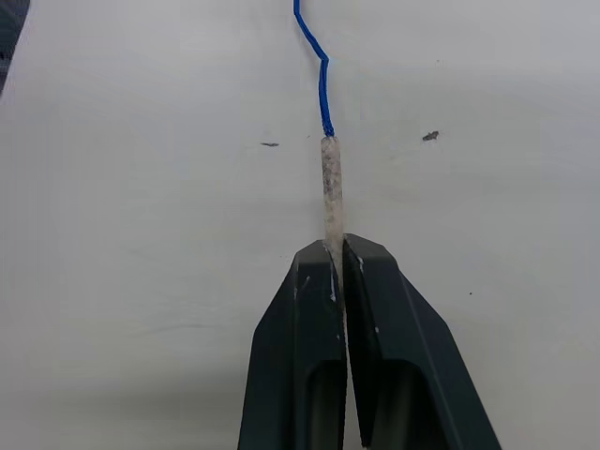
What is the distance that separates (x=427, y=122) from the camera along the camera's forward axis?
5.74 inches

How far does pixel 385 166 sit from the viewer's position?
135 millimetres

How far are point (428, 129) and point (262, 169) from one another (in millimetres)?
68

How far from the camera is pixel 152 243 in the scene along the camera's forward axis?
12.0cm

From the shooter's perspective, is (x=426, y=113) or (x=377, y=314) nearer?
(x=377, y=314)

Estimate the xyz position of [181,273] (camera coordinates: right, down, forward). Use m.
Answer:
(-0.037, 0.016, 0.116)

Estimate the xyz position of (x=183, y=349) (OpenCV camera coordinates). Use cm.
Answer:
(-3.4, 3.7, 10.7)

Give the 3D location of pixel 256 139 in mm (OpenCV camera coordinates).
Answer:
(-16, -30, 136)

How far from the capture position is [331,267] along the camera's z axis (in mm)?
75

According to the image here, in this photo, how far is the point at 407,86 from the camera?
0.152 m

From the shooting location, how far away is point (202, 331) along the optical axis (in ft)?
0.361

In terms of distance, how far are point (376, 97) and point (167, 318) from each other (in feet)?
0.369

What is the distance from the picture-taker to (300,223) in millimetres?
122

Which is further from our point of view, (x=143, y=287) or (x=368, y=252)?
(x=143, y=287)

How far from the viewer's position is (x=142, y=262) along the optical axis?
0.384ft

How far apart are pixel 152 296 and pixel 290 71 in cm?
10.0

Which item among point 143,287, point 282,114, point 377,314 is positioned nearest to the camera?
point 377,314

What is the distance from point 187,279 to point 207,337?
1.9 centimetres

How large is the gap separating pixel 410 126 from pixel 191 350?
113mm

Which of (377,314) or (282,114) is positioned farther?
(282,114)

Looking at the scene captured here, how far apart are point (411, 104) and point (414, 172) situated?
0.032 meters

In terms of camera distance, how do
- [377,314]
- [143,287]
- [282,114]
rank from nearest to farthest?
[377,314], [143,287], [282,114]

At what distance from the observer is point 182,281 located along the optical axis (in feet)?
0.379
